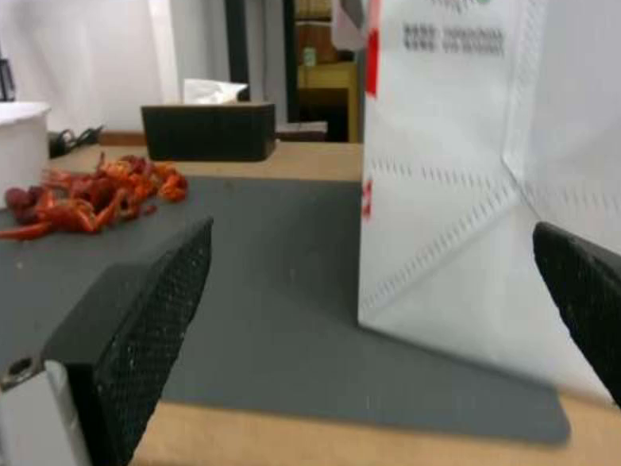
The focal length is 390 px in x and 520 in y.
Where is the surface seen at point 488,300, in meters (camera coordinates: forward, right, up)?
(0.251, 0.119, -0.034)

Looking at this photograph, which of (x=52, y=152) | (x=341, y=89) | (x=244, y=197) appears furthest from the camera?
(x=341, y=89)

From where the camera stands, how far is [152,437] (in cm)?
23.6

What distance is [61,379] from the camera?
0.069 meters

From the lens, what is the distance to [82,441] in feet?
0.226

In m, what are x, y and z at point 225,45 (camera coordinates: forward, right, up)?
(1.060, -0.232, 0.382)

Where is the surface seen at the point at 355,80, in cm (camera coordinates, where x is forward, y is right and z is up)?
(253.3, 29.7, 75.5)

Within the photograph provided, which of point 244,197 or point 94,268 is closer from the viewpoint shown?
point 94,268

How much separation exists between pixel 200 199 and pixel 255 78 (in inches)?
25.11

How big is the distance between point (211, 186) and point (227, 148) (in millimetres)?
140

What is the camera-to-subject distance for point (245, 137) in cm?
72.6

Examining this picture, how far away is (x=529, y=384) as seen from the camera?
0.816 feet

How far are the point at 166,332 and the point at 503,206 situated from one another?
208 mm

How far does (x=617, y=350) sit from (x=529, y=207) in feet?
0.513

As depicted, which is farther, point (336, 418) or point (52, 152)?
point (52, 152)

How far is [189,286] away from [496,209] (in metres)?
0.197

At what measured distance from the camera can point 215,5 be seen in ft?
3.292

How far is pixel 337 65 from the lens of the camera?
8.099 feet

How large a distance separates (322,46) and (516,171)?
2.327 m

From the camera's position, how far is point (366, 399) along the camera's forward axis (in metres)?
0.249

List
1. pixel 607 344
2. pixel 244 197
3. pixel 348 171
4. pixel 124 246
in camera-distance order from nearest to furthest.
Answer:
pixel 607 344
pixel 124 246
pixel 244 197
pixel 348 171

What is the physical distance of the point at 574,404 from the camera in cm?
23.4

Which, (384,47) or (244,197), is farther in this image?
(244,197)
